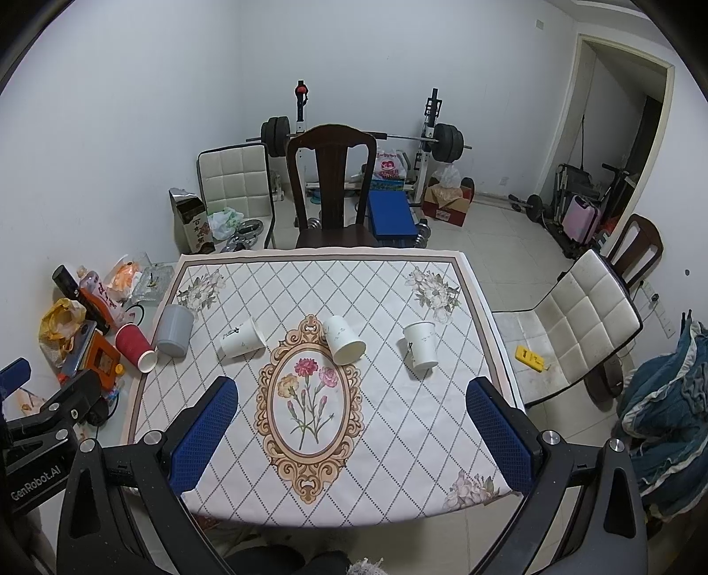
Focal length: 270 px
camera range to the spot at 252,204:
1.41 metres
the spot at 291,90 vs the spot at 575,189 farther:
the spot at 575,189
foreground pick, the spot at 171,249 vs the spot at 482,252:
the spot at 171,249
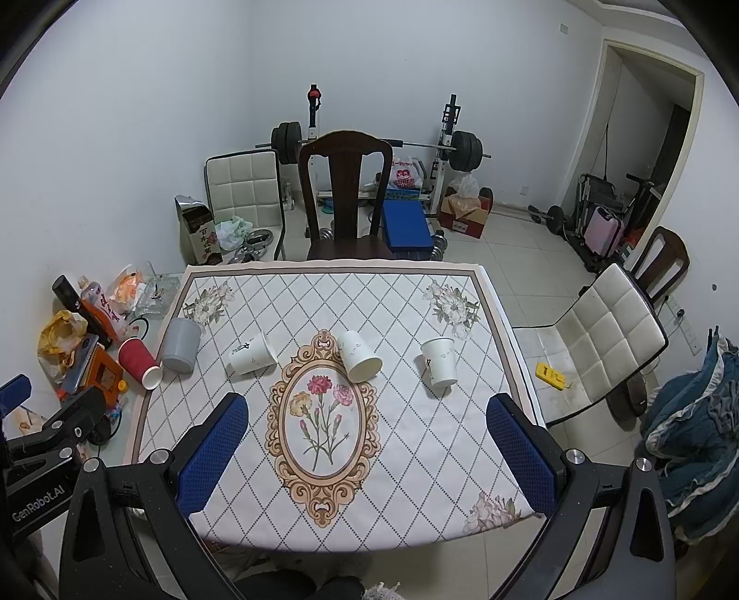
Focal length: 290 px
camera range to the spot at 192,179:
1.11 metres
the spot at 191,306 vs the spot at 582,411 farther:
the spot at 582,411
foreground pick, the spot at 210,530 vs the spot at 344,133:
the spot at 210,530
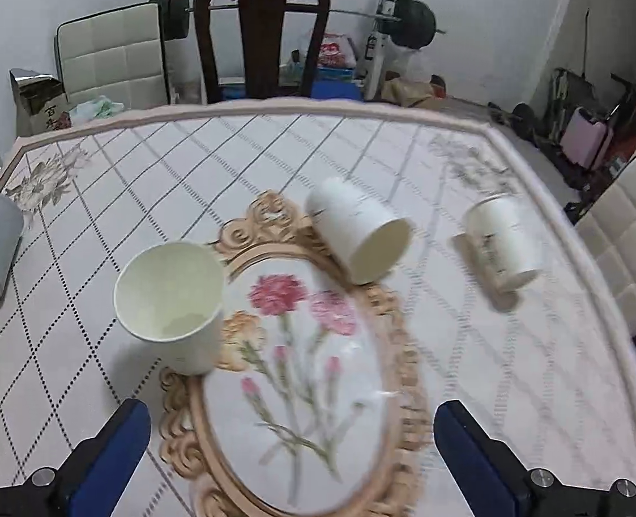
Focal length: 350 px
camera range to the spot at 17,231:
0.29 metres
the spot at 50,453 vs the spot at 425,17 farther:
the spot at 425,17
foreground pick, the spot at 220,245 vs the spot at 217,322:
the spot at 217,322
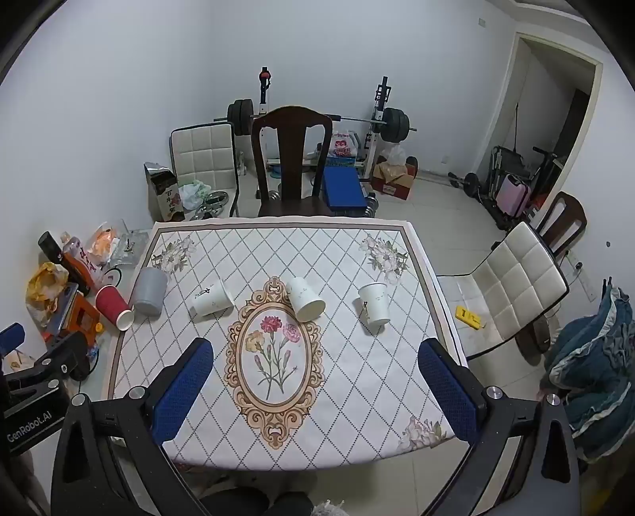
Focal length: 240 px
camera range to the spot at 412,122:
2.09 metres
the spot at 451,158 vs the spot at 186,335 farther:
the spot at 451,158
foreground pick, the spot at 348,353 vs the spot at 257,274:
the spot at 348,353
